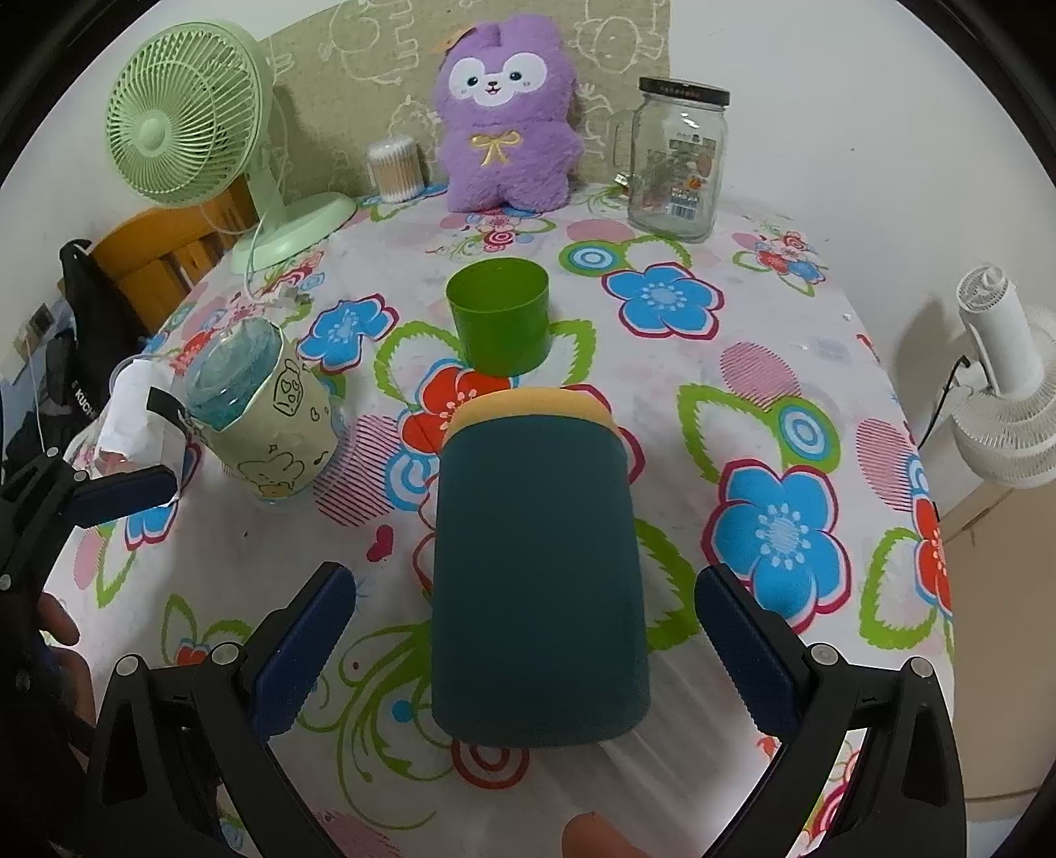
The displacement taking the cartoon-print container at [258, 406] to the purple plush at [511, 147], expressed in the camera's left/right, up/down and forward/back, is 9.2 centimeters right, 24.6 centimeters up and 14.9 centimeters forward.
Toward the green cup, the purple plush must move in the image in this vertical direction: down.
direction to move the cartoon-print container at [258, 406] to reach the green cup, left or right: right
